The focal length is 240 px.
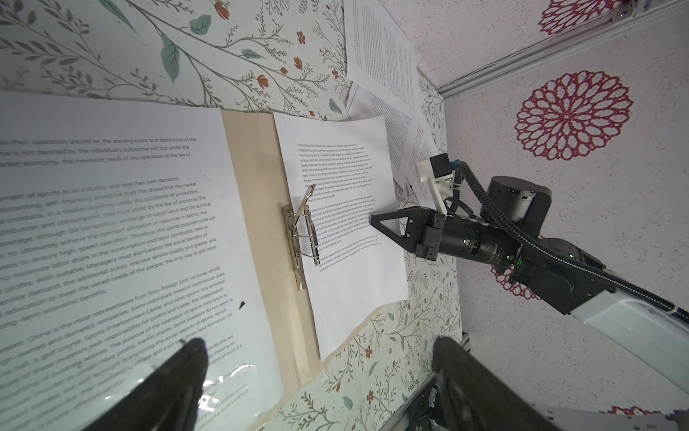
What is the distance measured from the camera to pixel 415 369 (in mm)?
500

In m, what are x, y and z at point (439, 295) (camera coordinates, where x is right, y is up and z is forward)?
(0.297, -0.197, 0.619)

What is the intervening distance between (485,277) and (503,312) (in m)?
0.099

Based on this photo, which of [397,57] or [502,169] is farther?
[502,169]

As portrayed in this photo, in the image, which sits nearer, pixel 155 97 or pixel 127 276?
pixel 127 276

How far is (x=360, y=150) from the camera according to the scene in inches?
16.47

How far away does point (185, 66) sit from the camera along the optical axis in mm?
230

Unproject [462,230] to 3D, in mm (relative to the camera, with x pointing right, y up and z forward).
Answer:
(204, -22, 354)

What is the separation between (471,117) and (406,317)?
2.109ft

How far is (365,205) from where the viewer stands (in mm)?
412

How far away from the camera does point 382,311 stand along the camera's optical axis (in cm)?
42.8

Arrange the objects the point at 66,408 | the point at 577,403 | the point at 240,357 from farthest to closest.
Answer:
1. the point at 577,403
2. the point at 240,357
3. the point at 66,408

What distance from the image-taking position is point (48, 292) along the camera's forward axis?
0.514 ft

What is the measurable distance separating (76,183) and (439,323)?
694 mm

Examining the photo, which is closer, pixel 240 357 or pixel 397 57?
pixel 240 357

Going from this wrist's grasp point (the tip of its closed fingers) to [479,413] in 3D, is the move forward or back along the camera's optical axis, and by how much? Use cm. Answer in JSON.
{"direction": "back", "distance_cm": 2.2}

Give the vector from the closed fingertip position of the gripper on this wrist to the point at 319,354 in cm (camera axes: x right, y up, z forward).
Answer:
(-0.5, -12.2, 22.2)

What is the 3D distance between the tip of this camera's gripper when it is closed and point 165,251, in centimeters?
17.5

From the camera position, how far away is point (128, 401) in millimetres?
64

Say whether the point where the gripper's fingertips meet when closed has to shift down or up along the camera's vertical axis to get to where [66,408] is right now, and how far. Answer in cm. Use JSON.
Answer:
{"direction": "down", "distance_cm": 7.0}

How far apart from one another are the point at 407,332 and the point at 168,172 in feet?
1.601

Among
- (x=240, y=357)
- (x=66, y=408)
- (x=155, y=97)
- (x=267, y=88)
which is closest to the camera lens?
(x=66, y=408)

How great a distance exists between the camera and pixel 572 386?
0.604m

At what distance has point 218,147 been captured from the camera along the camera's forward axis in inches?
9.59

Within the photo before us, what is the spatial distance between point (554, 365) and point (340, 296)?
69.1 cm

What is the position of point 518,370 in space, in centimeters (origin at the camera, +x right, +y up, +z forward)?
(55.1, -41.3, 67.7)

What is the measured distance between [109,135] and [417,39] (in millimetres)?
695
